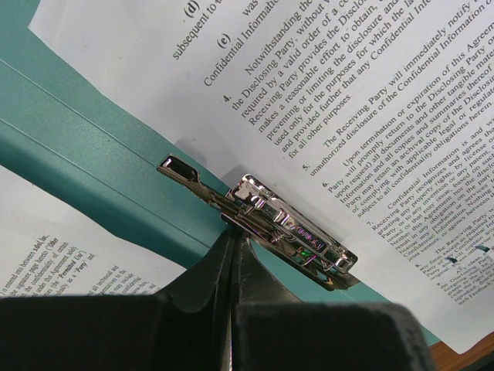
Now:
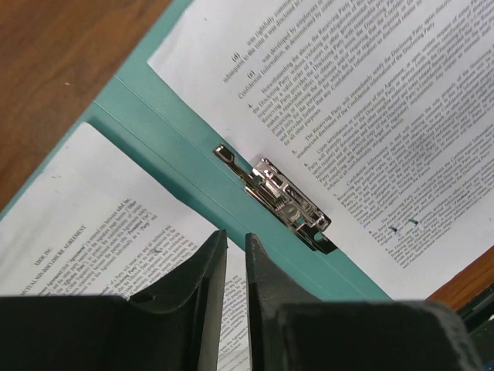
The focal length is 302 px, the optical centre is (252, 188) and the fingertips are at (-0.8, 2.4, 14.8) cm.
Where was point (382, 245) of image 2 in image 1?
[433, 279]
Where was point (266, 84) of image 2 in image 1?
[254, 58]
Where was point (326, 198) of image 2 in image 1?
[355, 227]
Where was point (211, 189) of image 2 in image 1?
[177, 217]
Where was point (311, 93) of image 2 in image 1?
[335, 69]
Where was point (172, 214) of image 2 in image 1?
[115, 252]
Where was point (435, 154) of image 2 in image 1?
out of view
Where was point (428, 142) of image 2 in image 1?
out of view
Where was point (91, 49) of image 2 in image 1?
out of view
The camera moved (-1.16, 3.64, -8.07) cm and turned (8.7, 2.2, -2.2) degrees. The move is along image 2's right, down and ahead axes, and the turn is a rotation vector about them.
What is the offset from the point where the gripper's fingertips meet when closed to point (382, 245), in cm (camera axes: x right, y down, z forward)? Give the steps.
In image 1: (433, 279)
Lens distortion: small
Corrected for the turn = (433, 279) rotated by (-8.7, -2.2, 2.2) degrees = (423, 336)
Disparity in y = 336 - 245 = 91 px
Pixels from centre = 336 - 188 = 148 px
Depth = (focal length · move down - pixels from centre · move ahead) / disparity = (302 · 3.64 - 148 · (-8.07)) / 91 = (1099.28 - (-1194.36)) / 91 = 2293.64 / 91 = 25.2 cm
Right of the camera ≈ 11.0 cm
Down from the camera ≈ 4.8 cm
Offset = (right, down, depth) - fingertips = (11.0, 4.8, 25.2) - (-0.8, 2.4, 14.8) = (11.8, 2.4, 10.4) cm
Between the fingers? no
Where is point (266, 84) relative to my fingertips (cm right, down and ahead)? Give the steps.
In image 1: (254, 58)
Lens distortion: small
Corrected for the turn = (254, 58) rotated by (-8.7, -2.2, 2.2) degrees = (246, 109)
Disparity in y = 109 - 84 = 25 px
Pixels from centre = 109 - 188 = -79 px
Depth = (focal length · move down - pixels from centre · move ahead) / disparity = (302 · 3.64 - (-79) · (-8.07)) / 25 = (1099.28 - 637.53) / 25 = 461.75 / 25 = 18.5 cm
Right of the camera = (x - centre x) · depth / focal length = (266 - 252) · 18.5 / 302 = 0.9 cm
Down from the camera = (y - centre y) · depth / focal length = (84 - 188) · 18.5 / 302 = -6.4 cm
Offset = (right, down, depth) - fingertips = (0.9, -6.4, 18.5) - (-0.8, 2.4, 14.8) = (1.7, -8.8, 3.7) cm
Between the fingers? no
